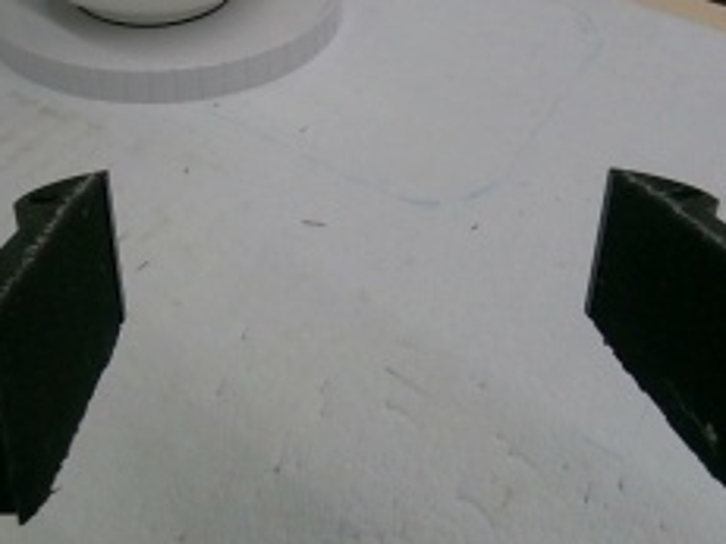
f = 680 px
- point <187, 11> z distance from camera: 26.9 centimetres
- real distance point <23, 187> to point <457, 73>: 18.4 centimetres
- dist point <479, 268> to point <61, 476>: 13.8 centimetres
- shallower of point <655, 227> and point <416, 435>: Point <655, 227>
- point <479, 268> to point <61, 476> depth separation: 6.2 centimetres
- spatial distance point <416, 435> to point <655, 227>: 9.9 centimetres
